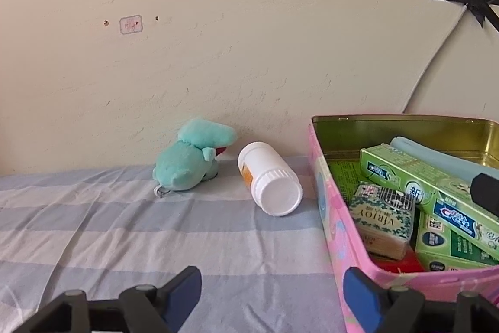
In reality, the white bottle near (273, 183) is 0.048 metres wide.
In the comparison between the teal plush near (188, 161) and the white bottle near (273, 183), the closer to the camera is the white bottle.
